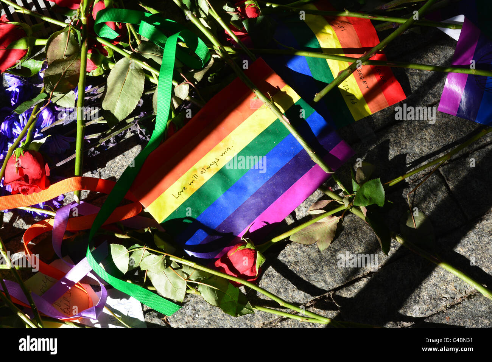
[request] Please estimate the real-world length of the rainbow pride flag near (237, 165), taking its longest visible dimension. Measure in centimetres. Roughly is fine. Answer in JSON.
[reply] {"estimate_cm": 23}
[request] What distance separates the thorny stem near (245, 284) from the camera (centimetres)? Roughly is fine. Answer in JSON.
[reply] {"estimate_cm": 50}
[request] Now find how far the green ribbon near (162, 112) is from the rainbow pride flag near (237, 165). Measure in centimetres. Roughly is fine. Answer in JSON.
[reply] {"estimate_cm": 10}
